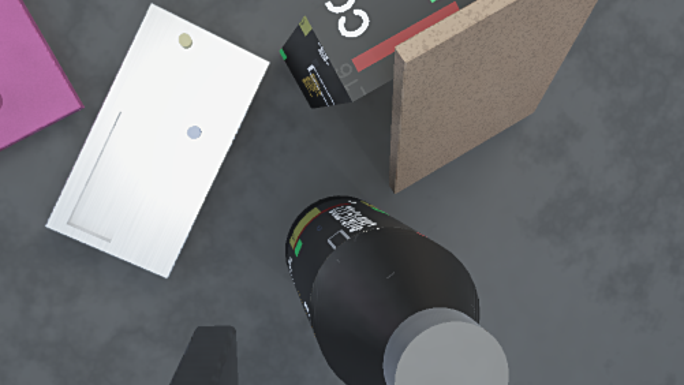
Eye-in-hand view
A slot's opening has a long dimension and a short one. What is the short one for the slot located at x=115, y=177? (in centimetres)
Roughly 2 centimetres
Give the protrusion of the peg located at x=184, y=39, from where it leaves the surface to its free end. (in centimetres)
Roughly 1 centimetre
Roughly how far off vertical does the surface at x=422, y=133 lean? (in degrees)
Roughly 25°
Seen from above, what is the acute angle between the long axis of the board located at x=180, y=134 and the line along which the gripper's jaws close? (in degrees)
Roughly 64°
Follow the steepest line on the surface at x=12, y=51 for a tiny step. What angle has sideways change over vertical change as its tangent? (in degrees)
Roughly 90°
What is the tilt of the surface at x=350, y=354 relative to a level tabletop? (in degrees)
Roughly 67°
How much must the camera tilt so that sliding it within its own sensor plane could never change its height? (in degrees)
Roughly 11°
